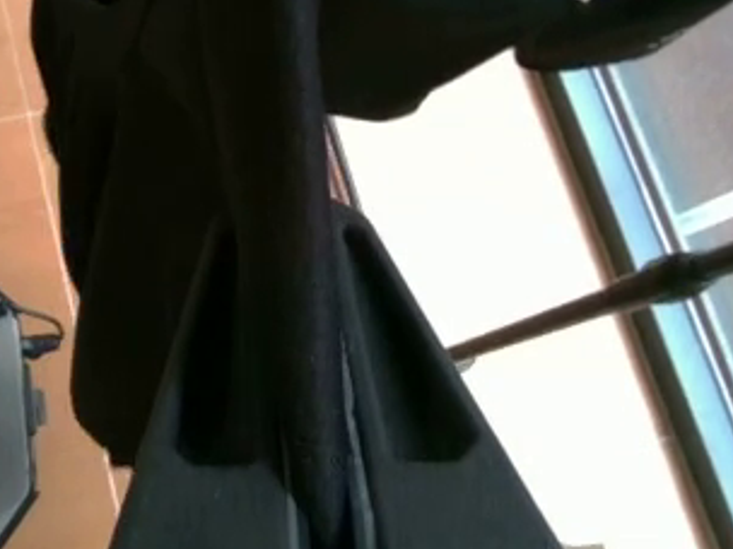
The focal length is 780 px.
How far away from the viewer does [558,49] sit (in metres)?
0.720

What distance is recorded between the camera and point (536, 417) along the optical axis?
53.99 inches

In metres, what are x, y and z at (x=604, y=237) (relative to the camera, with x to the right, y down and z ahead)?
(0.408, -0.067, 1.459)

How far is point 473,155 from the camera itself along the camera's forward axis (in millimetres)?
1438

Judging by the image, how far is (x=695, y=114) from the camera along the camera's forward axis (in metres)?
1.446

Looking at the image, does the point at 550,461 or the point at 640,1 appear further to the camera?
the point at 550,461

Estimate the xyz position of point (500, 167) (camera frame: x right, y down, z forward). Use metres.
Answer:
(0.230, -0.192, 1.445)

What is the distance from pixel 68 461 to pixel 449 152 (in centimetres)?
83.8

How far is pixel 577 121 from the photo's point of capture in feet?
4.725

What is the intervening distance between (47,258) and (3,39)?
1.270ft

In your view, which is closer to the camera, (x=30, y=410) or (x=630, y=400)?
(x=30, y=410)

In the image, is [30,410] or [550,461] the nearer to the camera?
[30,410]

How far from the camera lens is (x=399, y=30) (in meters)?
0.632

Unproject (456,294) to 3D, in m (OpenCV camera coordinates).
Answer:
(0.146, 0.034, 1.370)

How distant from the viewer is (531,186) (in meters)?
1.453

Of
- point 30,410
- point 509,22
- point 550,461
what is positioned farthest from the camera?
point 550,461

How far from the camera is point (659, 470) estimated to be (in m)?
1.413

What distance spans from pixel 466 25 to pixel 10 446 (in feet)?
2.357

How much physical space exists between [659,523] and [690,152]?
639 millimetres

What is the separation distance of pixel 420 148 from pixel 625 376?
0.529 meters

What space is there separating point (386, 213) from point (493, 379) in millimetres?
332

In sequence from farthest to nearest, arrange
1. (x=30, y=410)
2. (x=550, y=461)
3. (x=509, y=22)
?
1. (x=550, y=461)
2. (x=30, y=410)
3. (x=509, y=22)

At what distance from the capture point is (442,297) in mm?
1366
